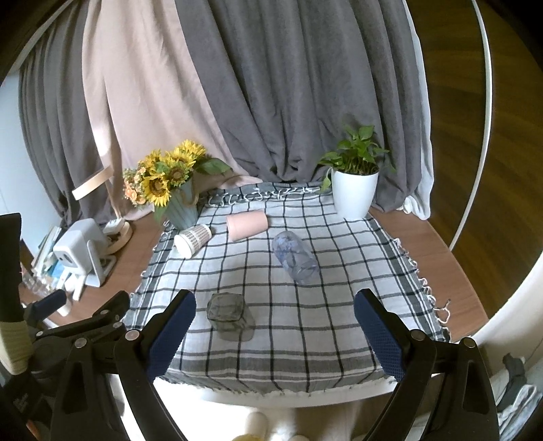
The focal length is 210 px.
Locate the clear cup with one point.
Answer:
(294, 254)

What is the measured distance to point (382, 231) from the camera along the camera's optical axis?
0.534 metres

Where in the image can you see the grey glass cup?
(230, 315)

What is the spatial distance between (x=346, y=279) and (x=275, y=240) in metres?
0.185

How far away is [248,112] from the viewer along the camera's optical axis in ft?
1.814

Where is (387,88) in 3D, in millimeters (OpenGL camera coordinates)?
(301, 383, -391)

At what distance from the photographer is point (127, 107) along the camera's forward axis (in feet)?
1.596

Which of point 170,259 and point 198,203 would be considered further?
point 198,203

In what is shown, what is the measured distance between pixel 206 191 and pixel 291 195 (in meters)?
0.319

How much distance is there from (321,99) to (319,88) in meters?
0.039

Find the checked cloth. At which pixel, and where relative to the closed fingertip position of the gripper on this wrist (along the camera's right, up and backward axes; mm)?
(305,339), offset (57, -158, -215)

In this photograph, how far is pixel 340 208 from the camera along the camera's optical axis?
0.604 metres

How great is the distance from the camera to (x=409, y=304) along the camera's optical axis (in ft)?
1.165

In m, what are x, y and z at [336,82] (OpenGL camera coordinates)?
(0.184, 0.440, -0.476)

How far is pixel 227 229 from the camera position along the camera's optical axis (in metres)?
0.637

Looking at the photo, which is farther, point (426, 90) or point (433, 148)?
point (433, 148)

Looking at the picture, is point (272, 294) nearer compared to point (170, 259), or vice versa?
point (272, 294)

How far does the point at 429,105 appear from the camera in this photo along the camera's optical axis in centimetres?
39.3

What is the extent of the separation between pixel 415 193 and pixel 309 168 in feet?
1.273

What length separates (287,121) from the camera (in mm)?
591
